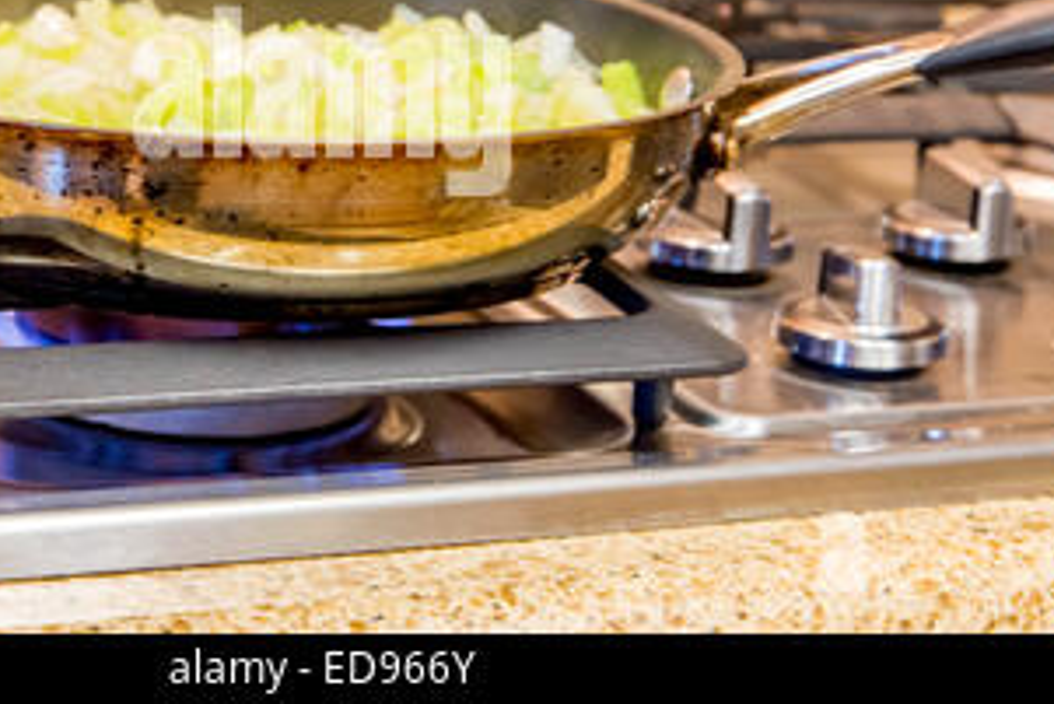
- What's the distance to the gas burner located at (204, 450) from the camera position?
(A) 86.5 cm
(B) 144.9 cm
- (A) 86.5 cm
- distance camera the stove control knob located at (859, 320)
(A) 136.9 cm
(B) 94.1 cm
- (B) 94.1 cm
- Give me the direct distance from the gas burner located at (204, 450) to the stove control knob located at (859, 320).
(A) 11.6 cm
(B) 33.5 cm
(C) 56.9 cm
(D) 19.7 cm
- (D) 19.7 cm
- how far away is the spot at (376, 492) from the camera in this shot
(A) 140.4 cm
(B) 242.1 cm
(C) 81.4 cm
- (C) 81.4 cm
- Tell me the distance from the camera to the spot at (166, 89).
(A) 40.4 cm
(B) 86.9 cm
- (B) 86.9 cm
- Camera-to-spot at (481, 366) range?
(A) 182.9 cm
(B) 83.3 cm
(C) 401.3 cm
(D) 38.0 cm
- (B) 83.3 cm
